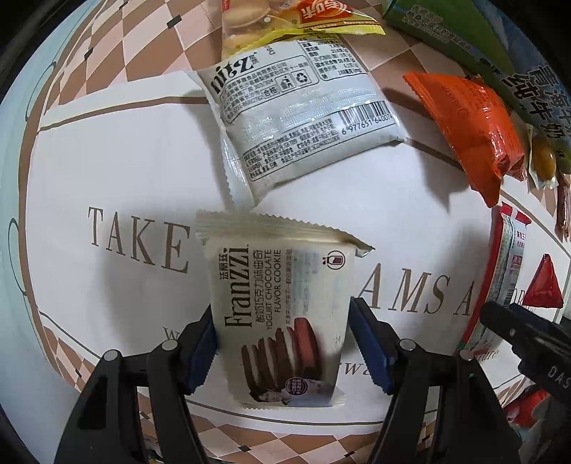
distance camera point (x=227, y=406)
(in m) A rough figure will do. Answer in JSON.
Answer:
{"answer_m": 0.13}
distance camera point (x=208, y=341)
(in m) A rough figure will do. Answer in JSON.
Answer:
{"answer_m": 0.09}
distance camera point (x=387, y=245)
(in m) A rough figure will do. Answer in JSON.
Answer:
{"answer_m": 0.12}
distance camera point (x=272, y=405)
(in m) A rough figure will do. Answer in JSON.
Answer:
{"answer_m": 0.10}
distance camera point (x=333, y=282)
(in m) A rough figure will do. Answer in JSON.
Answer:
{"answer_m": 0.10}
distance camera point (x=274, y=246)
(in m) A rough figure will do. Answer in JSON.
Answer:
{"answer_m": 0.09}
